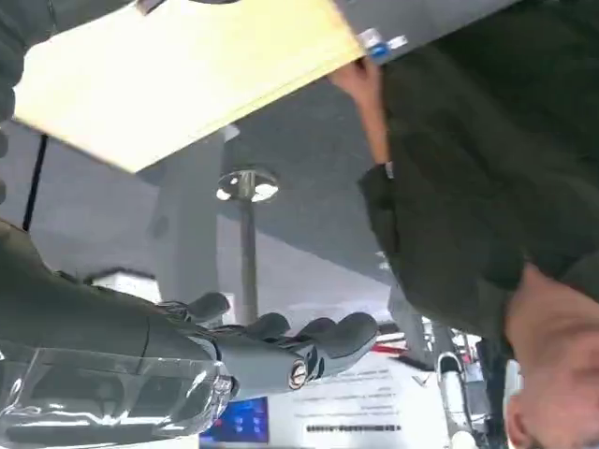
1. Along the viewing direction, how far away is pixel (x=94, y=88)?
About 0.503 metres
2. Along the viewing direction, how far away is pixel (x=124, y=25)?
About 0.430 metres
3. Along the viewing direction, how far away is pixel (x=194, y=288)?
About 1.439 metres
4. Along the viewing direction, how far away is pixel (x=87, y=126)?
About 0.565 metres
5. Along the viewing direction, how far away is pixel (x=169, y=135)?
About 0.609 metres
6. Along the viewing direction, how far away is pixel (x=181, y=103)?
About 0.548 metres
